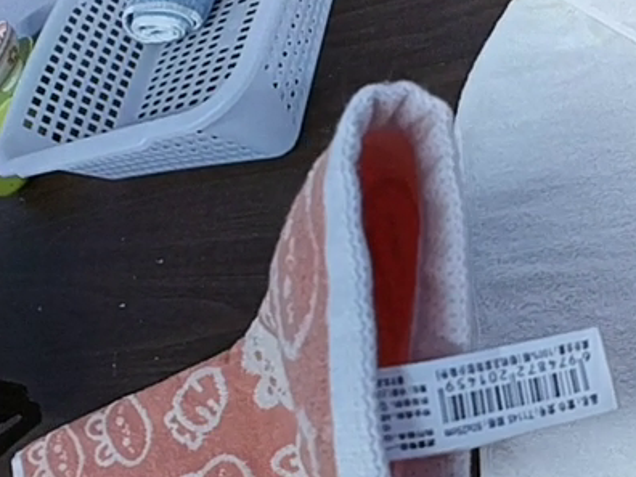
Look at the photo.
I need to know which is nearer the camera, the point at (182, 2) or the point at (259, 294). The point at (259, 294)
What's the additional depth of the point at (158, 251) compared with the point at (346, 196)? Around 29.8 centimeters
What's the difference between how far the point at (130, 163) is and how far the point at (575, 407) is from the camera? Around 28.7 centimeters
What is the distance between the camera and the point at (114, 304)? Around 40.1 centimeters
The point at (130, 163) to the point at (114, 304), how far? Around 10.8 centimeters
